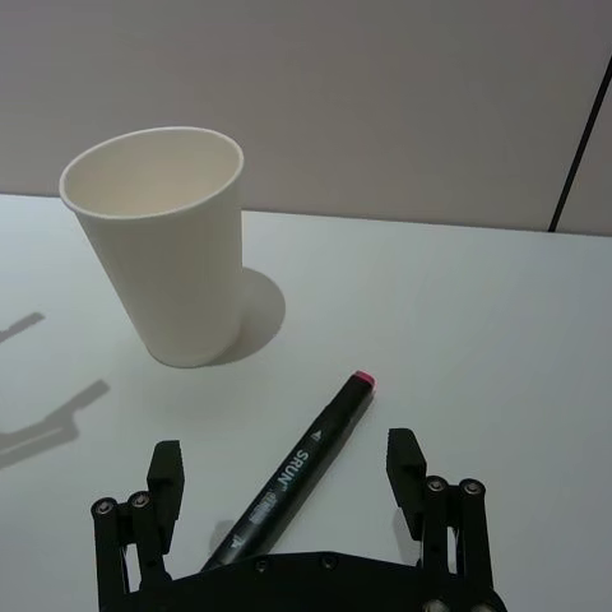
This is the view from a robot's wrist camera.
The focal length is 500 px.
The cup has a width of 7cm.
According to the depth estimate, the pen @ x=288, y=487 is 23cm from the camera.
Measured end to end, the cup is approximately 12cm.
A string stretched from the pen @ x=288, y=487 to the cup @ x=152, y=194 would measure 18cm.
